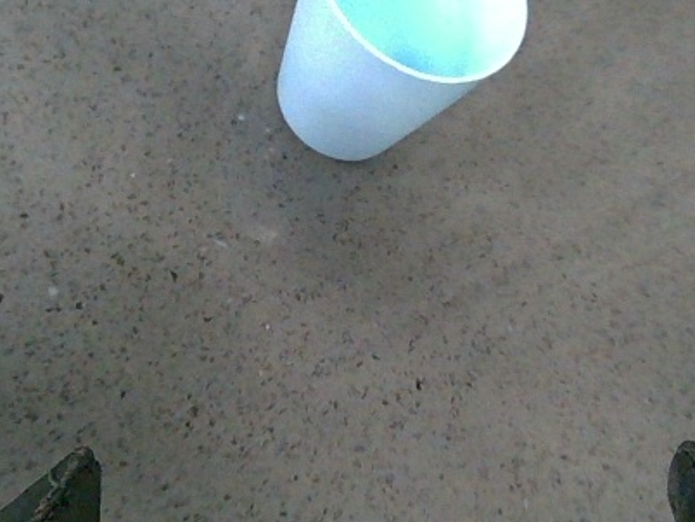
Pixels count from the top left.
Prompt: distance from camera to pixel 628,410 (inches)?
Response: about 12.3 inches

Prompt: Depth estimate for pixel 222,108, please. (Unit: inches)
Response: about 11.1 inches

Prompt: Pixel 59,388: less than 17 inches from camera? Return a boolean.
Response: true

